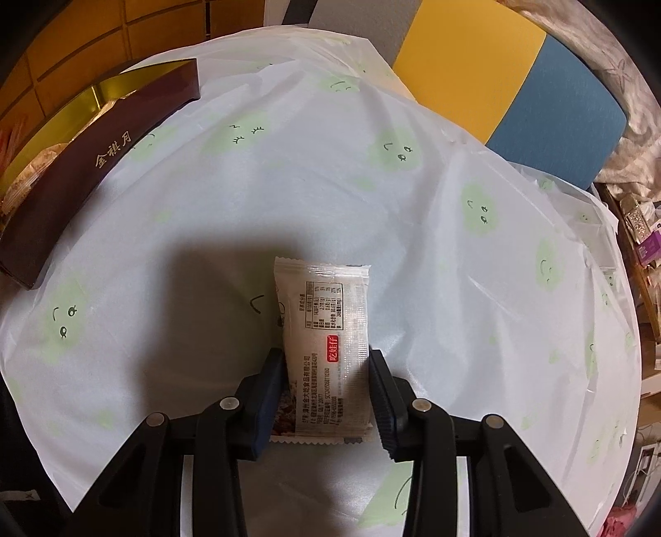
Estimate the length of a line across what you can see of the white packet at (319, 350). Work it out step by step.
Physical size ≈ 3.7 cm
Edges: (284, 350), (368, 351)
Size in the image = √((368 − 284)² + (351 − 350)²) = 84 px
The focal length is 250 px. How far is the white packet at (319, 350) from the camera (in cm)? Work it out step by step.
Depth = focal length × physical size / size in the image = 250 × 3.7 / 84 = 11.0 cm
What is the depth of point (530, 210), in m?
0.21
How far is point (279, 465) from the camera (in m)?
0.10
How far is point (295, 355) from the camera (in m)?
0.11
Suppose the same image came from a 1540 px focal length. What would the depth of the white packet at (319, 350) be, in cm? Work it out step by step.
Depth = focal length × physical size / size in the image = 1540 × 3.7 / 84 = 67.8 cm
